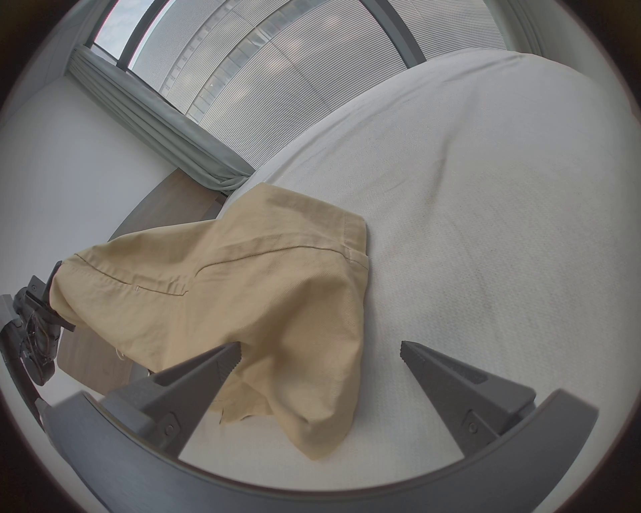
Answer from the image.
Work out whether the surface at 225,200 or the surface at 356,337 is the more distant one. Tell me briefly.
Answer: My answer is the surface at 225,200.
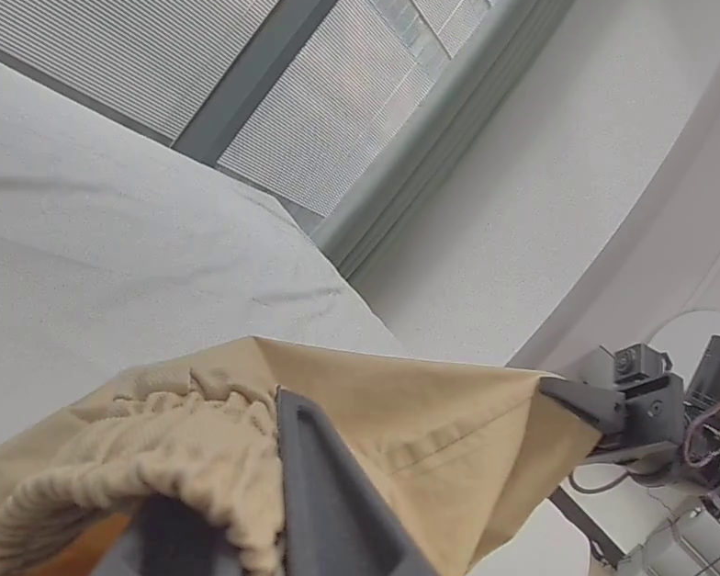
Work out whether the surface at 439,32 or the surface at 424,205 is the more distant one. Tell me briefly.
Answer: My answer is the surface at 424,205.
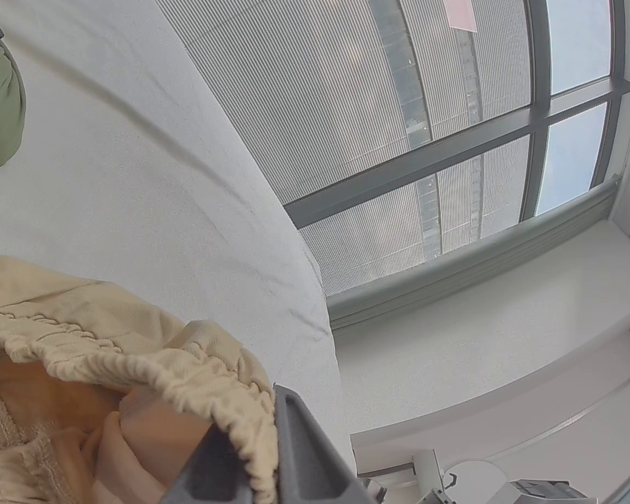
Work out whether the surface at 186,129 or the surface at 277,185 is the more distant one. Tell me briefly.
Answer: My answer is the surface at 277,185.
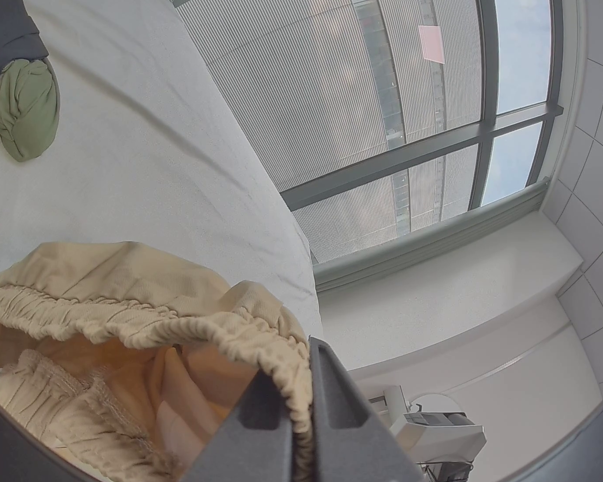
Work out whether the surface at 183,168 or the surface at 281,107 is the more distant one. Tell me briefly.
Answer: My answer is the surface at 281,107.
